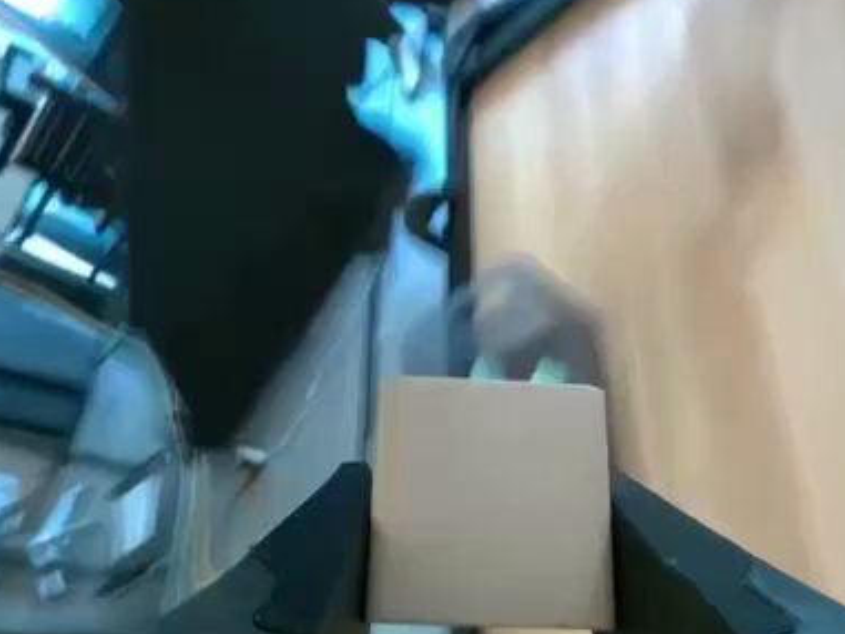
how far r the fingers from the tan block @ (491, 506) 2.0 cm.
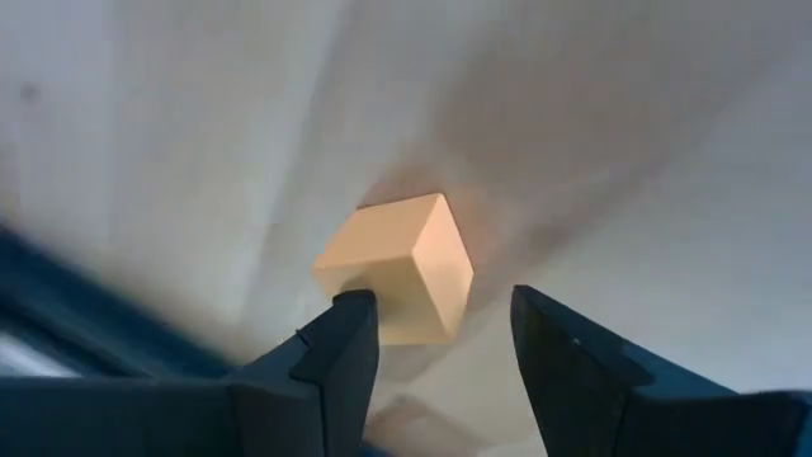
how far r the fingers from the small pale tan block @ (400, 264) 2.6 cm.
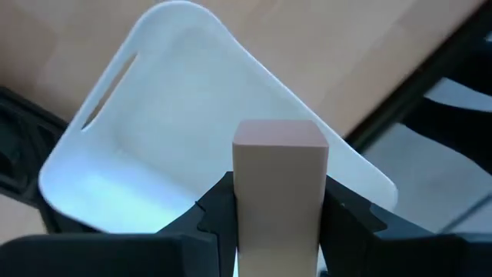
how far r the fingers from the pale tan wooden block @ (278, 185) 3.2 cm.
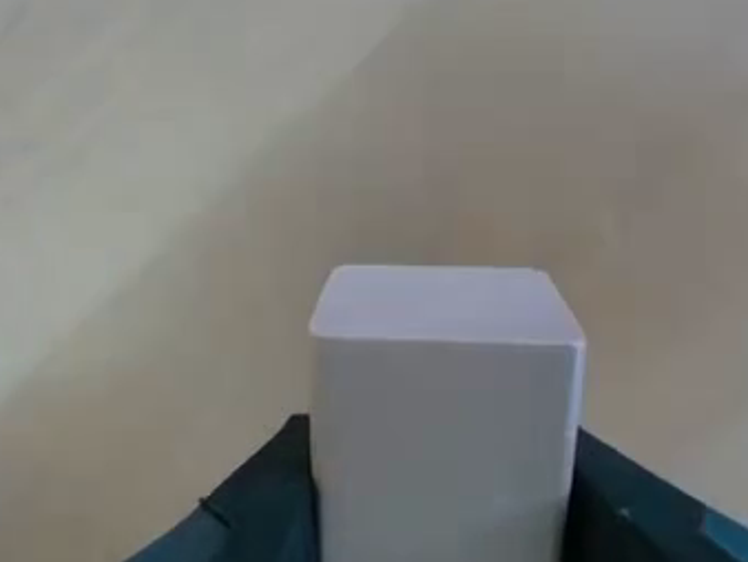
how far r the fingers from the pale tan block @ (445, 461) 3.0 cm.
